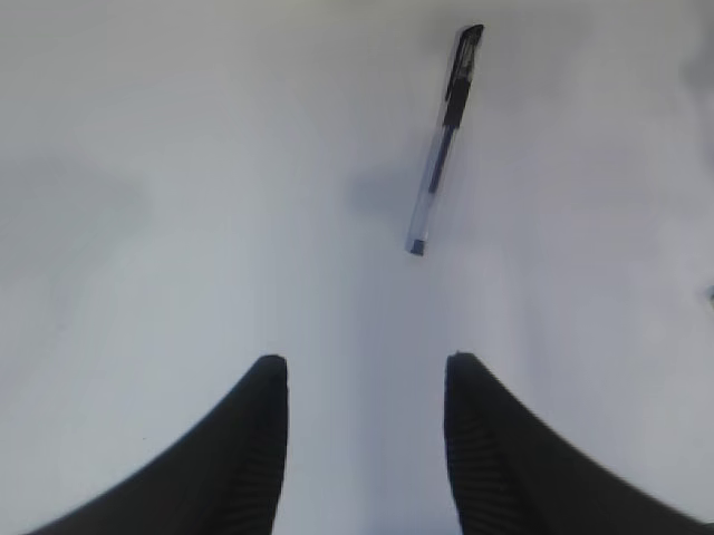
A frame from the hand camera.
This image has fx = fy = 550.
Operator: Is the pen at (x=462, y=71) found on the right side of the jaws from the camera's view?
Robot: yes
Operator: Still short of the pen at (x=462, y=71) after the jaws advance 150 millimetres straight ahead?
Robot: yes
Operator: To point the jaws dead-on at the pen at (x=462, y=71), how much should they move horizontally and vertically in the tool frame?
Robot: right by 61 millimetres and up by 53 millimetres
